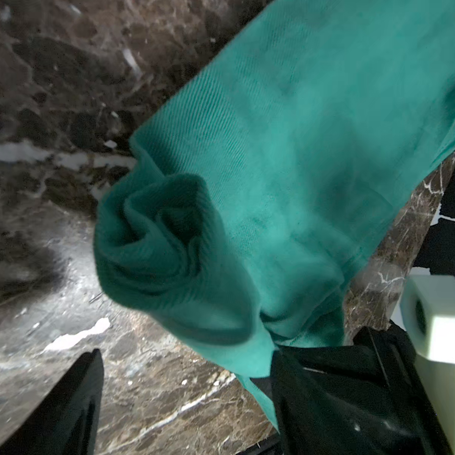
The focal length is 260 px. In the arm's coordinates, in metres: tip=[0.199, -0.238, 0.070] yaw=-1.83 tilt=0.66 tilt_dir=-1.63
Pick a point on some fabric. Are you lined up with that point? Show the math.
Fabric: at (286, 155)
Spot straight below the gripper: (130, 292)
Gap right in the image ≈ 0.092 m
Gap up in the image ≈ 0.063 m
Image right, in the arm's axes = (cos(yaw), sin(yaw)) = (cos(-1.83), sin(-1.83)) = (-0.256, -0.967)
Image up, in the arm's axes = (-sin(yaw), cos(yaw)) = (0.967, -0.256)
Move = gap right · image right + gap up · image up = 0.092 · (-0.256, -0.967) + 0.063 · (0.967, -0.256) = (0.037, -0.105) m
Target = tip + move = (0.199, -0.238) + (0.037, -0.105) = (0.236, -0.343) m
Length of the move = √(0.037² + (-0.105)²) = 0.111 m
Lined up (within 0.02 m)? 0.111 ≥ 0.02, so no
